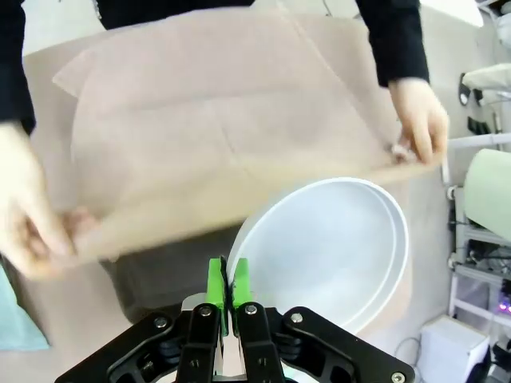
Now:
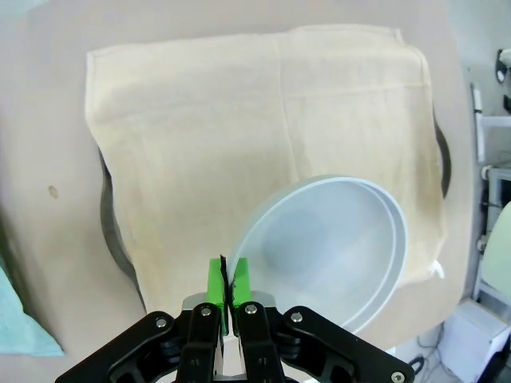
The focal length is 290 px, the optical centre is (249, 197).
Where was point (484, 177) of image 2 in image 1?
[450, 197]
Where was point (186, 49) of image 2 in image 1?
[154, 92]
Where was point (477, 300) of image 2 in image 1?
[454, 316]
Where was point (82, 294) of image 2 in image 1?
[68, 290]
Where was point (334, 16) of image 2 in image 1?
[273, 61]
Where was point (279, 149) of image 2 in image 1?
[225, 170]
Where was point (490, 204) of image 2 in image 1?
[458, 222]
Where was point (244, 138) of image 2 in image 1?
[198, 161]
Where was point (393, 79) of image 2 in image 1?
[322, 109]
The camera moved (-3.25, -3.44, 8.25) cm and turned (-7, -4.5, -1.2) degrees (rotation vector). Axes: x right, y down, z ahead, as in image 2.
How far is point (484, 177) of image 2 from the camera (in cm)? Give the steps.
Same point in image 1: (450, 197)
Lens distortion: too large to triangulate
Depth: about 147.2 cm
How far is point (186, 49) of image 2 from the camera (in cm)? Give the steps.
Same point in image 1: (154, 92)
Lens distortion: too large to triangulate
Depth: about 27.9 cm
